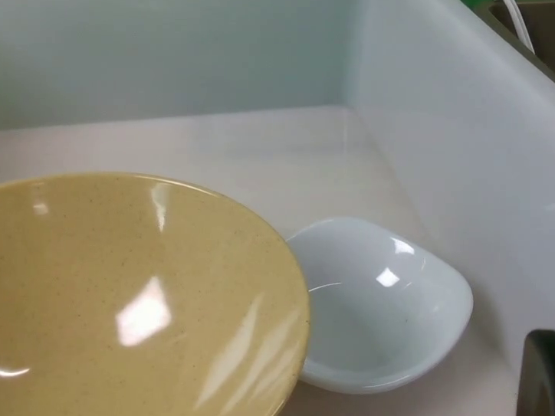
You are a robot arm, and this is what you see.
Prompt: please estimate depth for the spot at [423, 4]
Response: approx. 48.3 centimeters

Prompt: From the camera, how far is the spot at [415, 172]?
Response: approx. 51.7 centimeters

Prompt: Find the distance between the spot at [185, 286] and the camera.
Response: approx. 39.2 centimeters

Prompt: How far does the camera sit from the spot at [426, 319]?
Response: approx. 40.7 centimeters

